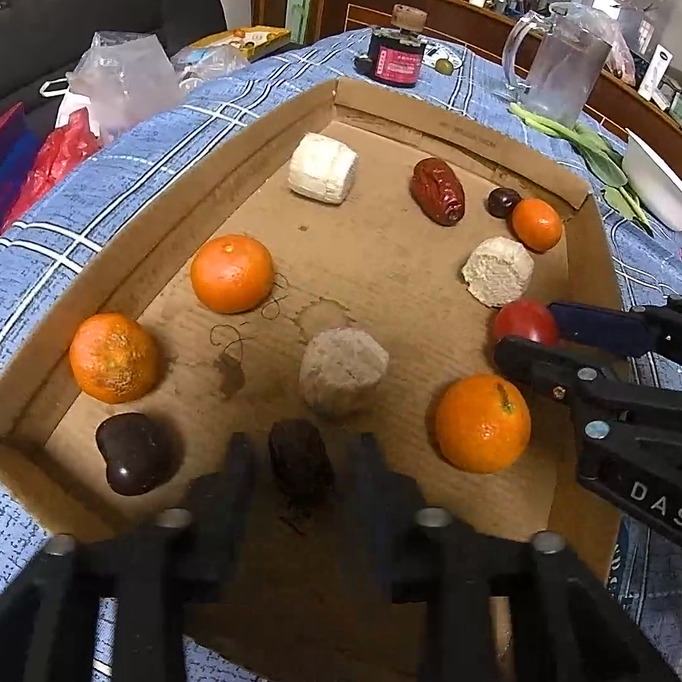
Looking at this photo, what's the depth of the dark date in millimeters?
108 millimeters
Before I do anything, I need to know how wide the dark date is. Give it in millimeters.
17 millimeters
how far away is the orange from the camera in this shot
Give it in millimeters.
112 millimeters
